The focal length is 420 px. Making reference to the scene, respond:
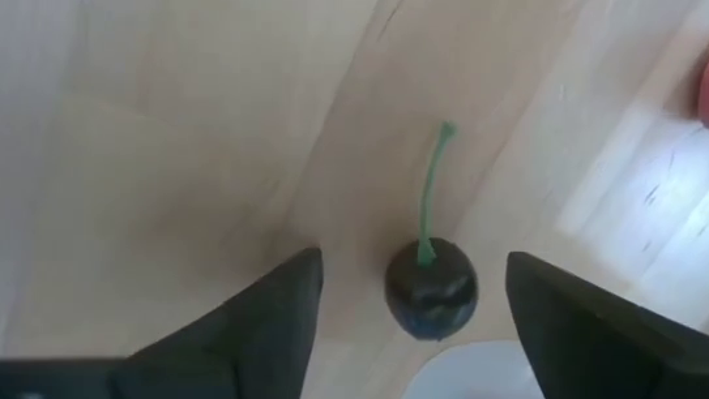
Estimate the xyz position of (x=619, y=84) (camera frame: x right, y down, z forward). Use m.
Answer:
(0.067, -0.029, 0.105)

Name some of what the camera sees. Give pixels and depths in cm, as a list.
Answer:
- dark cherry (430, 288): 10.4 cm

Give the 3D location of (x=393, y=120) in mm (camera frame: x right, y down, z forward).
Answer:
(8, -17, 92)

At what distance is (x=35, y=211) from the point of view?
79 mm

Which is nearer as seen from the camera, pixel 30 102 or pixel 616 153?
pixel 30 102

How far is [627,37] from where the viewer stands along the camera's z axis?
0.099 metres

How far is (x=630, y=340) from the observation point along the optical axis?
0.197 ft

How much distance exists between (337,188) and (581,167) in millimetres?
70

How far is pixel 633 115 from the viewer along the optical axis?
112mm

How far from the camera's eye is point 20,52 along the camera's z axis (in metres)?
0.067

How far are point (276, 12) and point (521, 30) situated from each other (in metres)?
0.052

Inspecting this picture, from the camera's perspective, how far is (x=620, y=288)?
6.00 inches

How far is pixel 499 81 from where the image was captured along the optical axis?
94 millimetres

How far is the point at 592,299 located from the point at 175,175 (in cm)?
8.1

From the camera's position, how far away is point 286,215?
0.095 meters

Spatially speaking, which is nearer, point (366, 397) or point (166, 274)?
point (166, 274)

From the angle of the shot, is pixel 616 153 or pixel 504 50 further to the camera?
pixel 616 153

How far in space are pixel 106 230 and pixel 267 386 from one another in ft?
0.146
